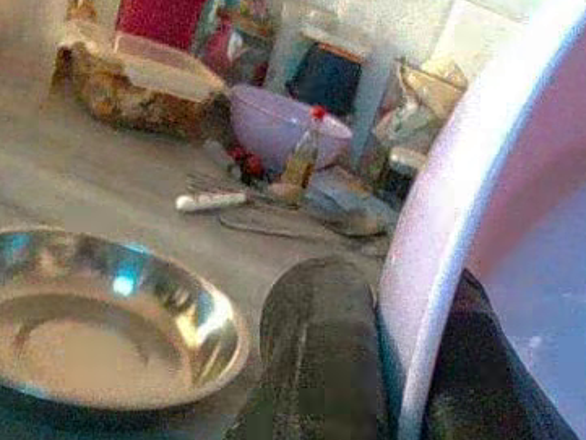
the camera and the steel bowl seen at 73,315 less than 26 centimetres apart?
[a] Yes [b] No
b
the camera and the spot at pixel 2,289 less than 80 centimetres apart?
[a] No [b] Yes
b
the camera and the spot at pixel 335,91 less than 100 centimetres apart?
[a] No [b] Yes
b
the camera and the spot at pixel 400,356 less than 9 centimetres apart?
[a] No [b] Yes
b
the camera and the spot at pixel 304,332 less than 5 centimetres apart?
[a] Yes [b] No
b
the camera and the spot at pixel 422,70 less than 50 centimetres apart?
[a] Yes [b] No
b
